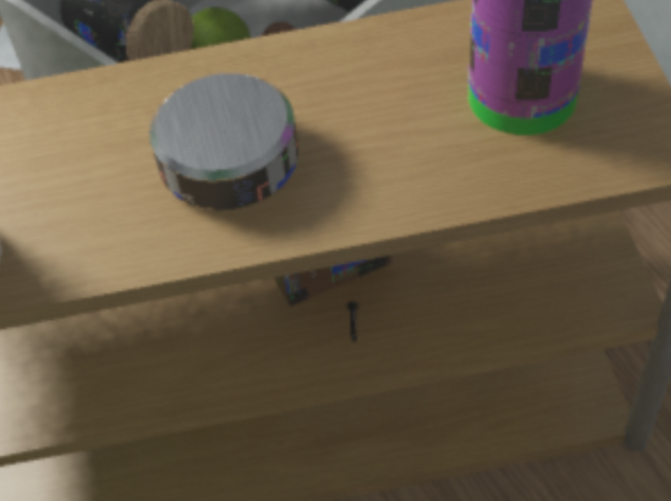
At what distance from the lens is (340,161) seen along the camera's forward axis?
66.0cm

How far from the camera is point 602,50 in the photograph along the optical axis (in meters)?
0.702

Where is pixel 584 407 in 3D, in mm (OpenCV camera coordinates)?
(198, 125, 896)

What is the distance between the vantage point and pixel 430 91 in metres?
0.690

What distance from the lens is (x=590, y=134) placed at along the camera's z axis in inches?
26.01

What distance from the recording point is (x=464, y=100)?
2.244 ft

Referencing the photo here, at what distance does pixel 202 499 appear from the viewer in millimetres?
866

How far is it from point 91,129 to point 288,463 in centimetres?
33.1

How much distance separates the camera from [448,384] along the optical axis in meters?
0.915

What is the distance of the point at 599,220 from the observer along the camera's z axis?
2.673 ft

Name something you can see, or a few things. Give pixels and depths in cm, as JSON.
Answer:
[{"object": "jar", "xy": [123, 14], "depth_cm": 98.7}]

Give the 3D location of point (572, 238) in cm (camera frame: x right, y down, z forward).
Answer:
(17.0, -0.9, 80.7)
